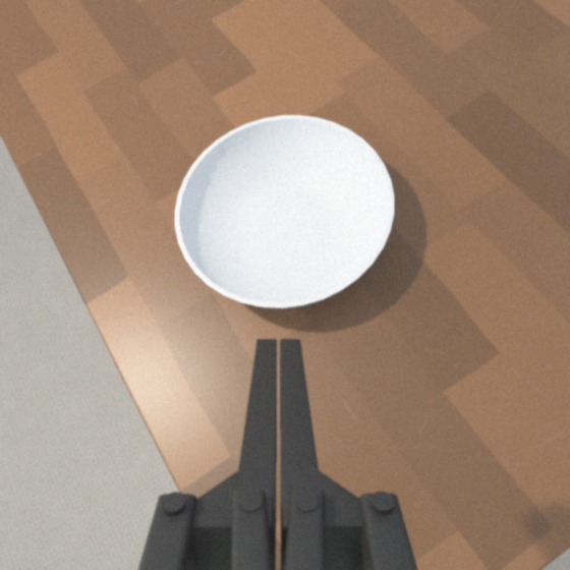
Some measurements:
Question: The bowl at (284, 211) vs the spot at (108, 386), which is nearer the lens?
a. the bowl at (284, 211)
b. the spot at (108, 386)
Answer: a

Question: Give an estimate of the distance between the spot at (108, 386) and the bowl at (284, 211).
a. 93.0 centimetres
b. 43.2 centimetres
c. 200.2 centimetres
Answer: a

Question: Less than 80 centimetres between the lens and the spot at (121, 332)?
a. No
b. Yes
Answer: b

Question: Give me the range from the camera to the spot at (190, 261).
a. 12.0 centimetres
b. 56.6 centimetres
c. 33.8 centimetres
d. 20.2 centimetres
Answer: c

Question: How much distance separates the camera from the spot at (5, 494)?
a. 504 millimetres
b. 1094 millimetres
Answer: b

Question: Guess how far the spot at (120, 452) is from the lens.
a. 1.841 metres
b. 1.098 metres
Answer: b

